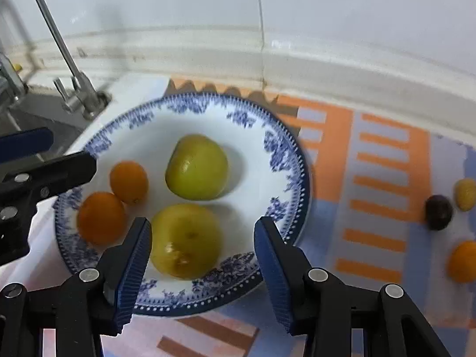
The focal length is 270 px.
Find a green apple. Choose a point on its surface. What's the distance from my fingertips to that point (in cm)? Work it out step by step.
Where the fingertips would meet: at (204, 224), depth ≈ 12.9 cm
Green apple: at (197, 166), depth ≈ 18.4 cm
Ahead = object depth - fingertip depth = 18.4 - 12.9 = 5.5 cm
Right of the fingertips ≈ -0.5 cm
Down from the fingertips ≈ -2.5 cm
Total distance = √(ahead² + right² + down²) = √(5.5² + (-0.5)² + (-2.5)²) = 6.1 cm
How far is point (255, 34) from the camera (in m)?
0.276
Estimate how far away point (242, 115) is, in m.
0.256
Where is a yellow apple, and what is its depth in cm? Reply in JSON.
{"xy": [185, 239], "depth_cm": 14.5}
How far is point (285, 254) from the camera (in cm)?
9.2
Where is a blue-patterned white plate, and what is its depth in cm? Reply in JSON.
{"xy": [286, 155], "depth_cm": 21.3}
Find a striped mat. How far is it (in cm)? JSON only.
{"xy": [387, 155], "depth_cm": 20.2}
